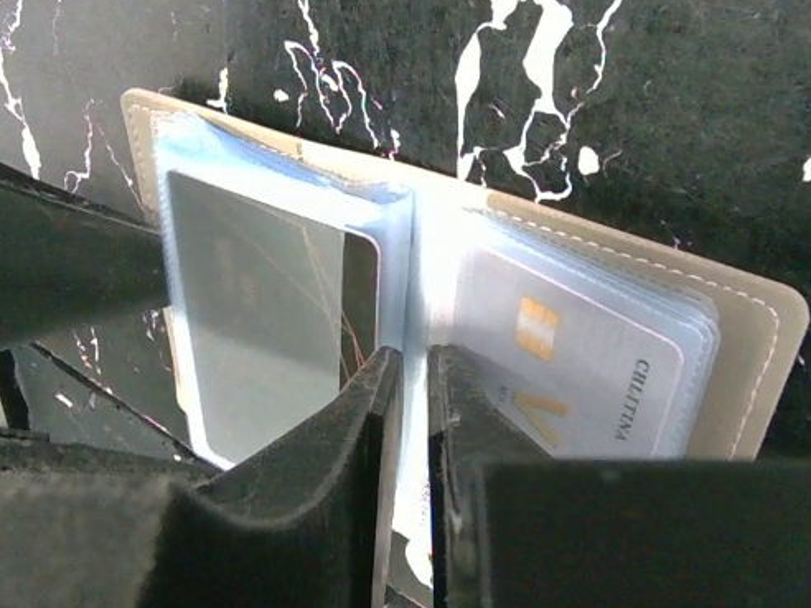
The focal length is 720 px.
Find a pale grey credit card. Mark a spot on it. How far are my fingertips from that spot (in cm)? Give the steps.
Where the fingertips would meet: at (411, 362), depth ≈ 14.9 cm
Pale grey credit card: at (581, 369), depth ≈ 12.6 cm
Ahead = object depth - fingertip depth = 12.6 - 14.9 = -2.3 cm
Right of the fingertips ≈ 3.1 cm
Down from the fingertips ≈ -0.1 cm
Straight-line distance = √(ahead² + right² + down²) = √((-2.3)² + 3.1² + (-0.1)²) = 3.9 cm
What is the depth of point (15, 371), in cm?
32.2
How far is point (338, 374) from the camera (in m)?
0.15
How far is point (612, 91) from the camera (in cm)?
11.5
